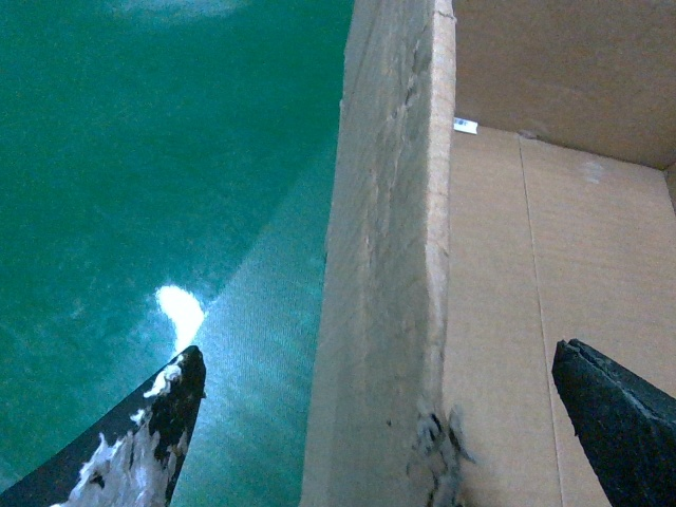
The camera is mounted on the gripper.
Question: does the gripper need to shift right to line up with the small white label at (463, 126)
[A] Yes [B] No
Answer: A

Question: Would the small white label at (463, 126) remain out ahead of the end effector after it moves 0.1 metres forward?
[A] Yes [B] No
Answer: A

